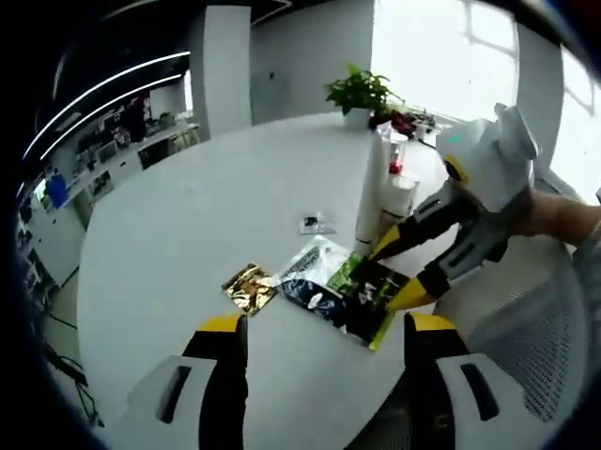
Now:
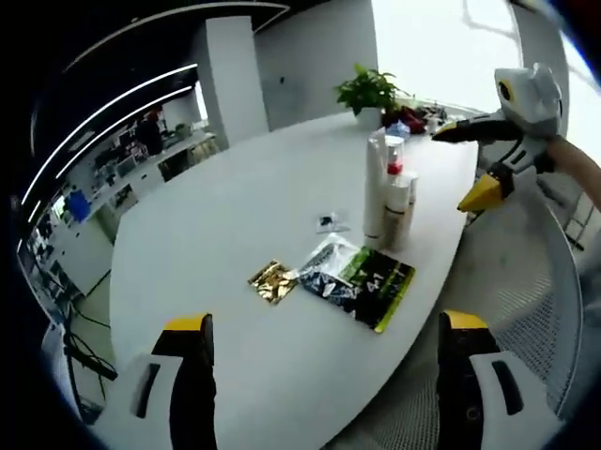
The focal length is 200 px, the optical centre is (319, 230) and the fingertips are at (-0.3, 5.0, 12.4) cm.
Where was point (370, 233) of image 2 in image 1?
[362, 238]
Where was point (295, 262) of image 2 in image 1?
[276, 266]
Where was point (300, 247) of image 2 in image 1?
[282, 250]
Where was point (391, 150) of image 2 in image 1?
[393, 148]
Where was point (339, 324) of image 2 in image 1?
[327, 340]
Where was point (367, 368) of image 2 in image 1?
[359, 391]
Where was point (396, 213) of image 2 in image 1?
[395, 217]
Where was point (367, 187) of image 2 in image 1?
[365, 190]
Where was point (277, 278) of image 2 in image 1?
[255, 284]
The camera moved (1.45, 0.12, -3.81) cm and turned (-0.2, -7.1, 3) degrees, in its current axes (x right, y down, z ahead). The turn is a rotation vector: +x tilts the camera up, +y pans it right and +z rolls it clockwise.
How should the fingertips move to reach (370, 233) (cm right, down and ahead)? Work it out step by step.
Same point in image 1: (362, 238)
Lens distortion: small
With the camera's turn undone = (362, 238) rotated by (0.2, 7.1, -3) degrees = (389, 235)
Disparity in x = 389 - 370 = 19 px
Pixels from centre = 389 - 319 = 70 px
Depth = (focal length × move right - pixels from centre × move ahead) / disparity = (200 × 1.45 - 70 × (-3.81)) / 19 = (290 - (-266.7)) / 19 = 556.7 / 19 = 29.3 cm
Right of the camera = (x - centre x) × depth / focal length = (370 - 319) × 29.3 / 200 = 7.5 cm
Down from the camera = (y - centre y) × depth / focal length = (233 - 230) × 29.3 / 200 = 0.4 cm
From the fingertips = (right, down, depth) - fingertips = (7.5, 0.4, 29.3) - (-0.3, 5.0, 12.4) = (7.8, -4.6, 16.9) cm
Between the fingers? no
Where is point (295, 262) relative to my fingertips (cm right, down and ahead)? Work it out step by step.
Same point in image 1: (276, 266)
Lens distortion: small
With the camera's turn undone = (276, 266) rotated by (0.2, 7.1, -3) degrees = (303, 266)
Disparity in x = 303 - 295 = 8 px, too small to triangulate
Depth ≈ 32.0 cm
Right of the camera ≈ -4.0 cm
Down from the camera ≈ 5.1 cm
From the fingertips = (right, down, depth) - fingertips = (-4.0, 5.1, 32.0) - (-0.3, 5.0, 12.4) = (-3.7, 0.1, 19.6) cm
Between the fingers? no
